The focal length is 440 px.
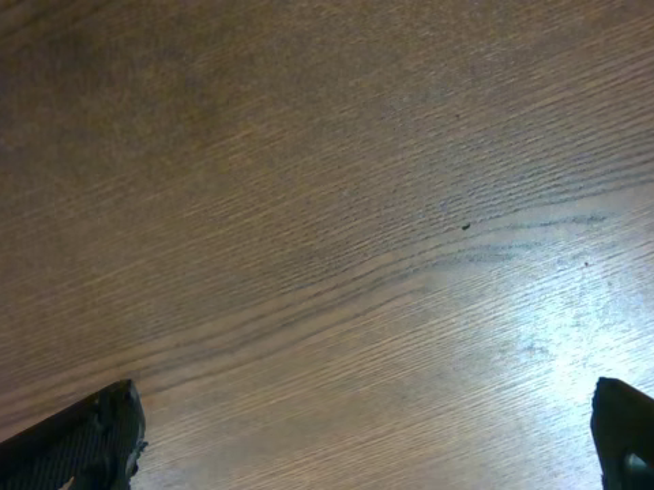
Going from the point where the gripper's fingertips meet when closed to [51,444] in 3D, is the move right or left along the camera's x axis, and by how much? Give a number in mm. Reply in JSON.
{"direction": "left", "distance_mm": 49}

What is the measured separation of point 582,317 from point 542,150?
0.309 feet

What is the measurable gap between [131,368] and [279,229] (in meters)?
0.10

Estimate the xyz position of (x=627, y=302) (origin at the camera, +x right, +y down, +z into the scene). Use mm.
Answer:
(161, 31, 225)

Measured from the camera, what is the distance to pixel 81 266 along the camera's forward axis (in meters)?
0.21

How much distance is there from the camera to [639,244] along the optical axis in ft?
0.71

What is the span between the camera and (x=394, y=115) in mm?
196

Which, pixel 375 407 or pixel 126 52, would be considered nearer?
pixel 126 52

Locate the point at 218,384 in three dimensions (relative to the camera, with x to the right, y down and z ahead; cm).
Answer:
(-5.6, 7.2, 23.3)

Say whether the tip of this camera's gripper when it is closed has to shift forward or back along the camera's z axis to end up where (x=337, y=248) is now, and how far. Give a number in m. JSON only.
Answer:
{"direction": "forward", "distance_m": 0.119}

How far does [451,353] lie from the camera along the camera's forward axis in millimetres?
231

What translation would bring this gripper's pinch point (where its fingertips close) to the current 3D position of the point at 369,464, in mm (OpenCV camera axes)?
(19, 91, 155)

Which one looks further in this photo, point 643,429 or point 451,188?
point 451,188

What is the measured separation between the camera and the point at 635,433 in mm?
76

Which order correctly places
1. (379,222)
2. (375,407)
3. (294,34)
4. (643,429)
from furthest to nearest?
(375,407) > (379,222) > (294,34) > (643,429)

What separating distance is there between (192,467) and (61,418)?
197 mm

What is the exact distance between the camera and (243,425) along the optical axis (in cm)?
24.0

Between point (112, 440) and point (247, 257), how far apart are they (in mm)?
131

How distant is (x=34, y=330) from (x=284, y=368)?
0.12 meters

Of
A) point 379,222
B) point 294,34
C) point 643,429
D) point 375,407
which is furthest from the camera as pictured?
point 375,407

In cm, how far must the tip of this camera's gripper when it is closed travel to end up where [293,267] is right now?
12.5

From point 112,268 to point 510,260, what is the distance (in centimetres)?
19.3

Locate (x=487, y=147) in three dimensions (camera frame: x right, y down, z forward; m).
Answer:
(0.075, -0.045, 0.201)

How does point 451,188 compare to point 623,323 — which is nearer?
point 451,188

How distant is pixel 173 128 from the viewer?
7.73 inches

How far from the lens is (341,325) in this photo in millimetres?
225

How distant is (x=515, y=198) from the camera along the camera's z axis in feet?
0.68
